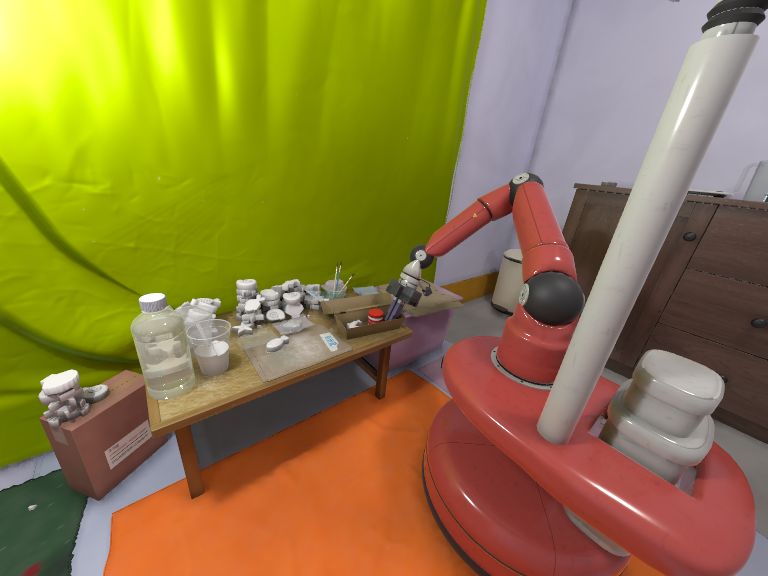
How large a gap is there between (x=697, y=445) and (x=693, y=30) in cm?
180.0

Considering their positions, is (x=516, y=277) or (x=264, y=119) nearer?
(x=264, y=119)

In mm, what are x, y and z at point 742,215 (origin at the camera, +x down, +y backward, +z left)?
(-245, -985, -1210)

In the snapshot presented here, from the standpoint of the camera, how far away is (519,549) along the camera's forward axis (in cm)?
54.9

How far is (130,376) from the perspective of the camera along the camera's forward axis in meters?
0.75

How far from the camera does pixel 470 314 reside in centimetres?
179.3

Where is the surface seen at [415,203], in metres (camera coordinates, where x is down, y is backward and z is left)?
(-0.388, -1.340, -0.145)

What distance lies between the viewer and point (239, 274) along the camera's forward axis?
953mm

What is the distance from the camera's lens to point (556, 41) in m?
1.59

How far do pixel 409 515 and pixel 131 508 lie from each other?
2.142 feet

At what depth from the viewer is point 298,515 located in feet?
2.29

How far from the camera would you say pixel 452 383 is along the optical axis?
25.05 inches

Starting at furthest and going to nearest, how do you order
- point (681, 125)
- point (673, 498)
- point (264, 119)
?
point (264, 119)
point (673, 498)
point (681, 125)

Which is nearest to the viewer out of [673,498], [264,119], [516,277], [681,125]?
[681,125]

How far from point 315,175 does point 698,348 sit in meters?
1.57

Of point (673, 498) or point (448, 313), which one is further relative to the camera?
point (448, 313)

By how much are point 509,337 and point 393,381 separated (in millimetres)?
628

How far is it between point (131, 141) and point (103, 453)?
2.374ft

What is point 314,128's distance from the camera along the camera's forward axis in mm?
936

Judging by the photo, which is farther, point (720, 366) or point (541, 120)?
point (541, 120)

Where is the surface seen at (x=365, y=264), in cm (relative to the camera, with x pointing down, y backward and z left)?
(-10.3, -128.2, 8.1)

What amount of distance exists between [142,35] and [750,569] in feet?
6.05

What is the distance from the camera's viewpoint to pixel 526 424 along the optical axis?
52.7 centimetres
